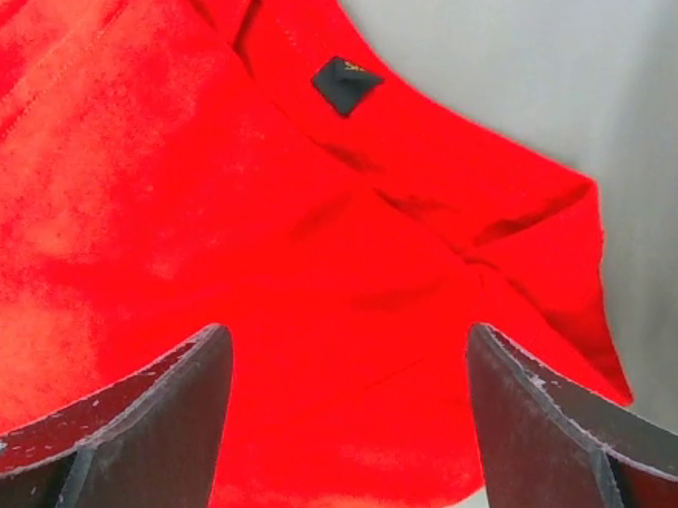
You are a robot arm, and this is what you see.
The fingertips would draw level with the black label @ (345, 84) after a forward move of 8.9 cm.
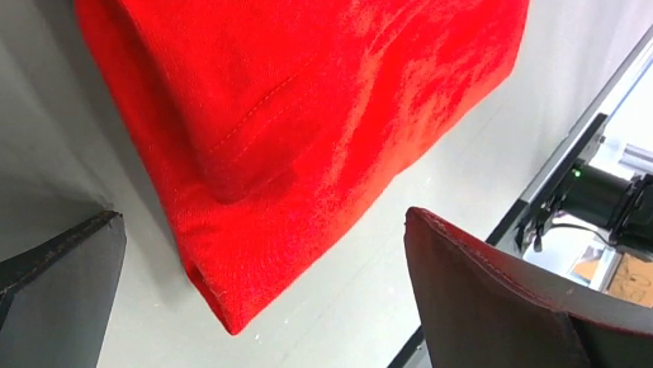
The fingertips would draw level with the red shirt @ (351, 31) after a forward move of 3.2 cm.
